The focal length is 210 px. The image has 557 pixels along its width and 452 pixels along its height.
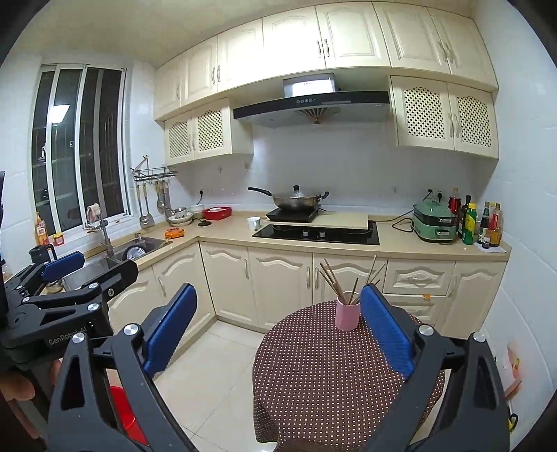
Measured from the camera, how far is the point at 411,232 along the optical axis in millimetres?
1155

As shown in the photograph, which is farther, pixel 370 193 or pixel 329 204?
pixel 329 204

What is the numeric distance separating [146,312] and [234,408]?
2.431ft

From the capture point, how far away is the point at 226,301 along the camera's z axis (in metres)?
1.51

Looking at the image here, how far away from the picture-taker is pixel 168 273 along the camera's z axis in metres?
1.17

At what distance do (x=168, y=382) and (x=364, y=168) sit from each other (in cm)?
199.2

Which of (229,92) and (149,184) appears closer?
(229,92)

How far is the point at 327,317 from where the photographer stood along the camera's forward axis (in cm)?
68.4

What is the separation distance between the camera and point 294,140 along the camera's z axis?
1.54 metres

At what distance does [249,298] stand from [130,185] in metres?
1.29

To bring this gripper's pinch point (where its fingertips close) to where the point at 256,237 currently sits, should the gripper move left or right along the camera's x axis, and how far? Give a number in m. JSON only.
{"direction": "left", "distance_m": 0.130}

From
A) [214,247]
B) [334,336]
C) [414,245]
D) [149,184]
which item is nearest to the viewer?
[334,336]

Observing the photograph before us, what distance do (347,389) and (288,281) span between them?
85.7 centimetres

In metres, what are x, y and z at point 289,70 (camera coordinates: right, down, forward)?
(0.069, -0.900, 0.995)

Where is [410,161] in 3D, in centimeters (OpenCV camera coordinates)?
(93.1, -45.9, 125.1)

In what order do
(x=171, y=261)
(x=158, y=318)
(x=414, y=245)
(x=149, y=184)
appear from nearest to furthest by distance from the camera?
1. (x=158, y=318)
2. (x=414, y=245)
3. (x=171, y=261)
4. (x=149, y=184)

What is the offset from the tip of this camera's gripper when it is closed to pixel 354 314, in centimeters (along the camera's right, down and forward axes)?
(23.1, 23.2, 45.6)

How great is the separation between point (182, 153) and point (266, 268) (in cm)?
117.9

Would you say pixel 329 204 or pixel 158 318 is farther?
pixel 329 204

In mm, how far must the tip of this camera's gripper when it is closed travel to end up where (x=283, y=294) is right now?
1213

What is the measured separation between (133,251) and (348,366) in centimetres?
128.2

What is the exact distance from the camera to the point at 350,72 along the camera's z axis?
93.2cm

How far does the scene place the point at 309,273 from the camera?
45.89 inches

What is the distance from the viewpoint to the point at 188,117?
1.48 metres

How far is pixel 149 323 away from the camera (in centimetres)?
8.0

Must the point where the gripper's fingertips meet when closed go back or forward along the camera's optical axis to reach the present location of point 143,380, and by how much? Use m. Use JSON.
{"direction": "back", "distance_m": 0.082}

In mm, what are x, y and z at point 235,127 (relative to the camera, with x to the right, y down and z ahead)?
(-308, -719, 1417)
